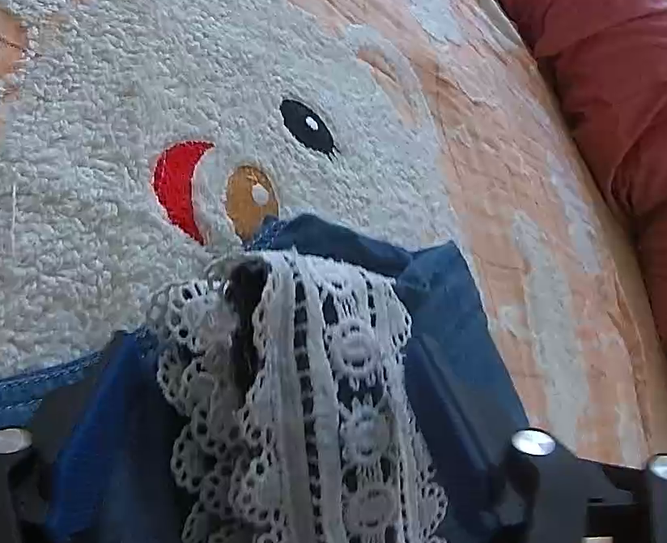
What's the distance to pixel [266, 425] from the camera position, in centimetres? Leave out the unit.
9.9
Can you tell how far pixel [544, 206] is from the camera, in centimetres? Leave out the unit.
42.6
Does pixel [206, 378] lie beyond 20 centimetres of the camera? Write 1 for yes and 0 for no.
0
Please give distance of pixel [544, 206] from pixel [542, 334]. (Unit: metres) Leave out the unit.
0.151
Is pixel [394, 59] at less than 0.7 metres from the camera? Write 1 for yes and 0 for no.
1
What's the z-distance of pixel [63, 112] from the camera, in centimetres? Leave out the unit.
13.6
